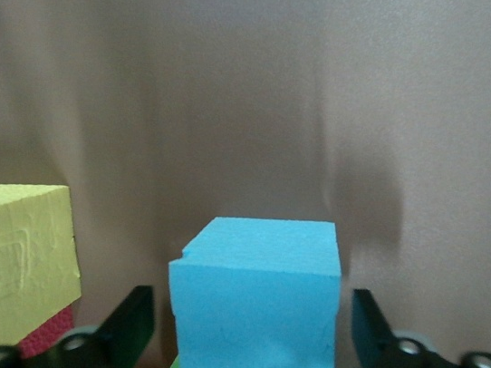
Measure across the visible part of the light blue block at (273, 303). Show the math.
Physical size ≈ 5.5 cm
Edges: (172, 303), (338, 303)
Size in the image = 338 − 172 = 166 px
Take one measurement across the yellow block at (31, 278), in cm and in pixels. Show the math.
Physical size ≈ 6.9 cm
Edges: (31, 185), (31, 331)
Size in the image = 331 − 185 = 146 px
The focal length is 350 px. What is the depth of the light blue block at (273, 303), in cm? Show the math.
Depth = focal length × physical size ÷ size in the image = 350 × 5.5 ÷ 166 = 11.6 cm
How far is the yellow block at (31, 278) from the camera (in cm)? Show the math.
Depth = focal length × physical size ÷ size in the image = 350 × 6.9 ÷ 146 = 16.5 cm
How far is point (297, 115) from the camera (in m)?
0.162
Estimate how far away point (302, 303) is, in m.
0.114
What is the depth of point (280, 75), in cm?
16.0
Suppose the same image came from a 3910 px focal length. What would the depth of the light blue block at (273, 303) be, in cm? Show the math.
Depth = focal length × physical size ÷ size in the image = 3910 × 5.5 ÷ 166 = 129.5 cm
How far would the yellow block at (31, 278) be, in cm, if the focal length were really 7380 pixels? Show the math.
Depth = focal length × physical size ÷ size in the image = 7380 × 6.9 ÷ 146 = 348.8 cm
